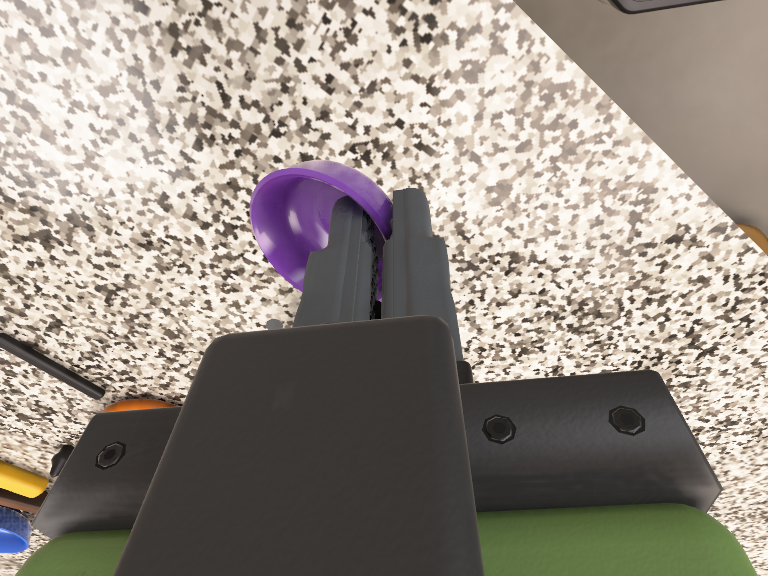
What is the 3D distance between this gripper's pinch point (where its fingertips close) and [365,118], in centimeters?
11.1

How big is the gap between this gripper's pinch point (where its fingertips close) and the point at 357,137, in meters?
0.112

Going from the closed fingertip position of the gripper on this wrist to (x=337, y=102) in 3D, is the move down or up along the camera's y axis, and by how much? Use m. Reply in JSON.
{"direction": "up", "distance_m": 0.075}

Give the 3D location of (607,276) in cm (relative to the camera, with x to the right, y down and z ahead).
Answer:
(15.0, -0.8, 31.0)

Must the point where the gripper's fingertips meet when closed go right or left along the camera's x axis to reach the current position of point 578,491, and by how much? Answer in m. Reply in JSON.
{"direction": "right", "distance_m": 0.024}

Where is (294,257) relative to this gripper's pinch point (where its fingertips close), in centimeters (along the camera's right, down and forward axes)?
(-3.4, 0.9, 1.7)

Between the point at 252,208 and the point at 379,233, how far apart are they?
0.044m

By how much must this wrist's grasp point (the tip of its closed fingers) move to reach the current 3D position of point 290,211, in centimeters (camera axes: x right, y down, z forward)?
(-3.4, -0.7, 1.2)

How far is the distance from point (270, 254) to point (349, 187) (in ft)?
0.165

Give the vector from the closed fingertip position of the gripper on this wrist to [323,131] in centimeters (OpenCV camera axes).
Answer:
(-3.3, -6.3, 9.1)

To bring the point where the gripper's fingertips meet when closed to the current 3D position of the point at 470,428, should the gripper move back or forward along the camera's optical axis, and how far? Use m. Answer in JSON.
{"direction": "back", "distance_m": 0.089}

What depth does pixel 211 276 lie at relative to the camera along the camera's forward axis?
12.40 inches

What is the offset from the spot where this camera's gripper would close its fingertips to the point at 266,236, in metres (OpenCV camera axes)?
(-0.042, 0.002, 0.008)

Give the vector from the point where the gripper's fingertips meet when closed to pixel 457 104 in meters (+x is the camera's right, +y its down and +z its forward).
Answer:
(0.037, -0.074, 0.081)

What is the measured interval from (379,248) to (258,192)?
0.045 meters

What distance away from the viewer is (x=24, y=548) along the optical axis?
0.550 m

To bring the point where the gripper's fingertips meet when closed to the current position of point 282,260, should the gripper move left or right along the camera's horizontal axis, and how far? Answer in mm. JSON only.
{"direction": "left", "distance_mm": 38}

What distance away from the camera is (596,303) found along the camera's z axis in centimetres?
32.6

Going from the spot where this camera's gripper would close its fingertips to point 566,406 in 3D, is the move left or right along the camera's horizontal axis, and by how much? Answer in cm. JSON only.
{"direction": "right", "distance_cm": 2.7}

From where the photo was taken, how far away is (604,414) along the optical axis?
0.067 metres
